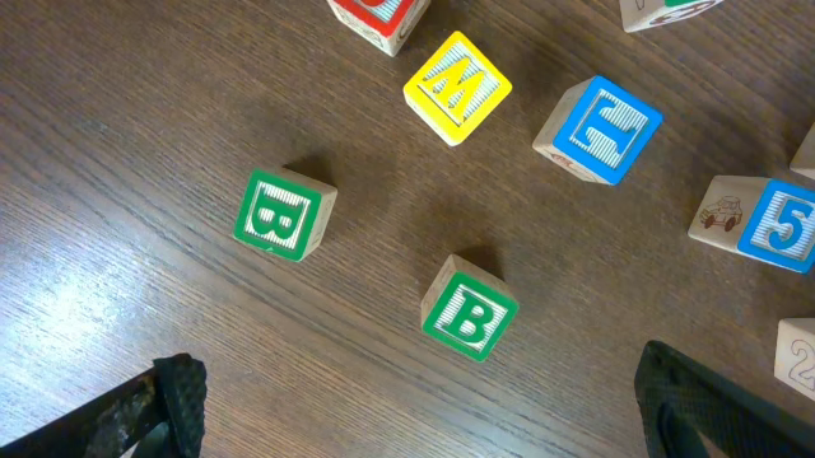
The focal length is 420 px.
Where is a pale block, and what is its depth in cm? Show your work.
Location: (796, 328)
Edge pixels: (794, 318), (794, 388)
Apparent size = 388 − 318 = 70 px
Physical size ≈ 3.2 cm
Distance = focal length × physical size ÷ apparent size = 420 × 3.2 ÷ 70 = 19.2 cm
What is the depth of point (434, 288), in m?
0.184
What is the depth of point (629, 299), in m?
0.195
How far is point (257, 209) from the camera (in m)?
0.165
